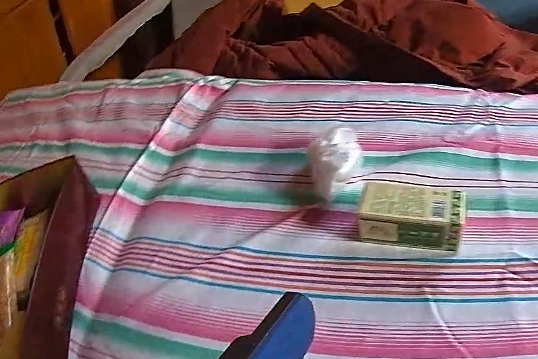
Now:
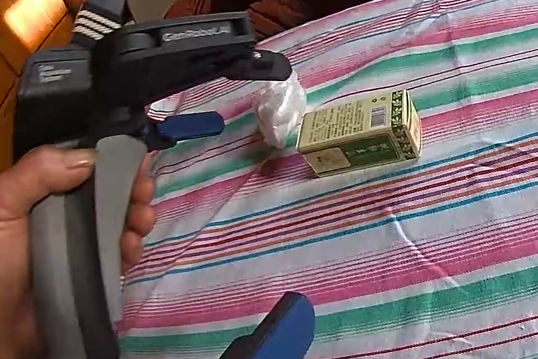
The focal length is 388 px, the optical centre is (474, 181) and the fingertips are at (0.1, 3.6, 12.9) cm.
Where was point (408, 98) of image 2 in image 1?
[465, 200]
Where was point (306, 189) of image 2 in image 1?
[347, 248]
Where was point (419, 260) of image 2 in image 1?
[449, 339]
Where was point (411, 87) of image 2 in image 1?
[457, 185]
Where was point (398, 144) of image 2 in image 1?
[447, 237]
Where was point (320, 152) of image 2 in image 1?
[377, 223]
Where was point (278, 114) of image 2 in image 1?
[340, 172]
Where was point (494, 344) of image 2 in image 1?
out of view
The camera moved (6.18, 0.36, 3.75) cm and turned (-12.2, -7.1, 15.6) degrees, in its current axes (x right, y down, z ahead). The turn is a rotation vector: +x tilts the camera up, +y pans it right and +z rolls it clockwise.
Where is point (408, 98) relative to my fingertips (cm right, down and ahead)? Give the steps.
Match in image 1: (465, 200)
Lens distortion: small
Without the rotation = (465, 200) rotated by (12.2, 7.1, -15.6) degrees = (507, 113)
Parallax in x = 507 - 408 = 99 px
Pixels from centre = 507 - 474 = 33 px
Depth = (focal length * move right - pixels from centre * move ahead) / parallax = (388 * 6.18 - 33 * 3.75) / 99 = (2397.84 - 123.75) / 99 = 2274.09 / 99 = 23.0 cm
Right of the camera ≈ -4.0 cm
Down from the camera ≈ -5.1 cm
From the fingertips = (right, down, depth) - fingertips = (-4.0, -5.1, 23.0) - (0.1, 3.6, 12.9) = (-4.1, -8.7, 10.1) cm
Between the fingers? no
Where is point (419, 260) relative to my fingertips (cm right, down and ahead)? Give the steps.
Match in image 1: (449, 339)
Lens distortion: small
Without the rotation = (449, 339) rotated by (12.2, 7.1, -15.6) degrees = (527, 245)
Parallax in x = 527 - 419 = 108 px
Pixels from centre = 527 - 474 = 53 px
Depth = (focal length * move right - pixels from centre * move ahead) / parallax = (388 * 6.18 - 53 * 3.75) / 108 = (2397.84 - 198.75) / 108 = 2199.09 / 108 = 20.4 cm
Right of the camera = (x - centre x) * depth / focal length = (419 - 474) * 20.4 / 388 = -2.9 cm
Down from the camera = (y - centre y) * depth / focal length = (260 - 181) * 20.4 / 388 = 4.2 cm
From the fingertips = (right, down, depth) - fingertips = (-2.9, 4.2, 20.4) - (0.1, 3.6, 12.9) = (-3.0, 0.6, 7.5) cm
Between the fingers? no
